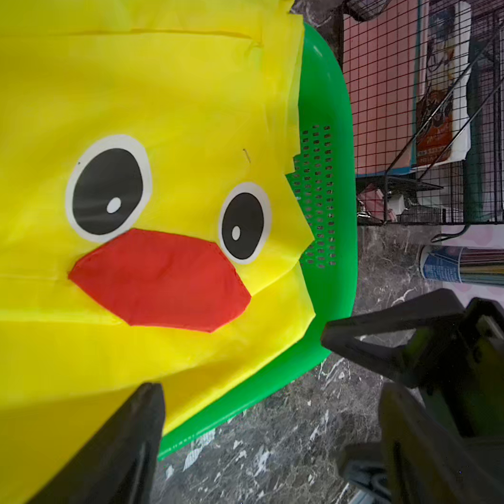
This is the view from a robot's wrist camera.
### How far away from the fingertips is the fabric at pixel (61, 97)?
6.2 inches.

